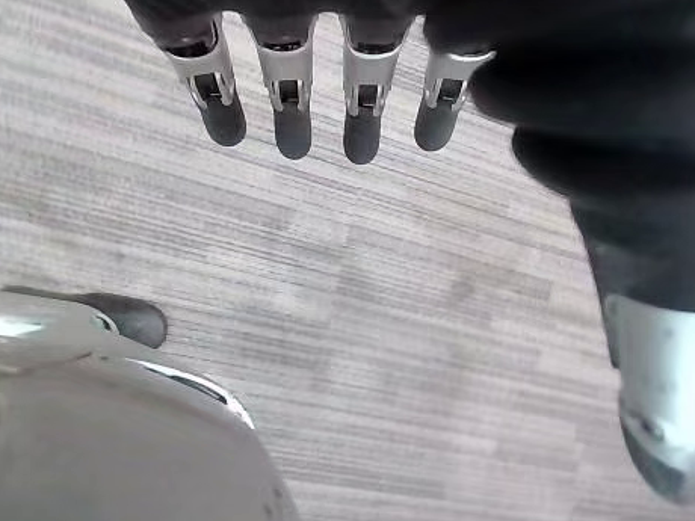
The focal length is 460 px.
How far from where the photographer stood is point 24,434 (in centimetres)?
10.6

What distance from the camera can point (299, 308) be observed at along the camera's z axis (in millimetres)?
599

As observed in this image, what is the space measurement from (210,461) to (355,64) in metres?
0.13

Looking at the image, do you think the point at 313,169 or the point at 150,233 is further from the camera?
the point at 313,169

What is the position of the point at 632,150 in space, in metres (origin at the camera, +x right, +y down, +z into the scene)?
(0.038, -0.015, 0.063)

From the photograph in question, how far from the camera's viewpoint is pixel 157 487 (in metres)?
0.11

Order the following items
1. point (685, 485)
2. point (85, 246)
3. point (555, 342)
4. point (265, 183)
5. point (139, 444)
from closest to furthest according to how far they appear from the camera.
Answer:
point (685, 485) → point (139, 444) → point (85, 246) → point (265, 183) → point (555, 342)

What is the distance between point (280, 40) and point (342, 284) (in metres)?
0.51

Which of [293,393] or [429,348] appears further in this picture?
[429,348]

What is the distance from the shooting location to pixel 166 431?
0.463ft

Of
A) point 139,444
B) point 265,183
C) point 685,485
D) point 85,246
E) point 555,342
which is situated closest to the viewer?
point 685,485

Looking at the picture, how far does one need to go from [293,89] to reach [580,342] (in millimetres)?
714

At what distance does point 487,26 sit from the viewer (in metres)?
0.06

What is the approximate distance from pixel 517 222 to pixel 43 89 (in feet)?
2.09

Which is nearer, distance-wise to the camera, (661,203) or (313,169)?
(661,203)

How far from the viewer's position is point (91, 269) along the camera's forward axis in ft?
1.72

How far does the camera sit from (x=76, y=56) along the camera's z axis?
529 mm

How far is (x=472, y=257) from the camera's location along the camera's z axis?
67.0 centimetres

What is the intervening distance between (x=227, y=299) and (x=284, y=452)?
207mm

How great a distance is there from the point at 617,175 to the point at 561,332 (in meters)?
0.72

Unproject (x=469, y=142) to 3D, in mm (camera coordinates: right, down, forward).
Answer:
(178, -172, 675)

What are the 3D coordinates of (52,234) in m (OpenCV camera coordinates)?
(-0.330, -0.029, 0.514)

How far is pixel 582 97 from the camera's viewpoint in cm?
6.0
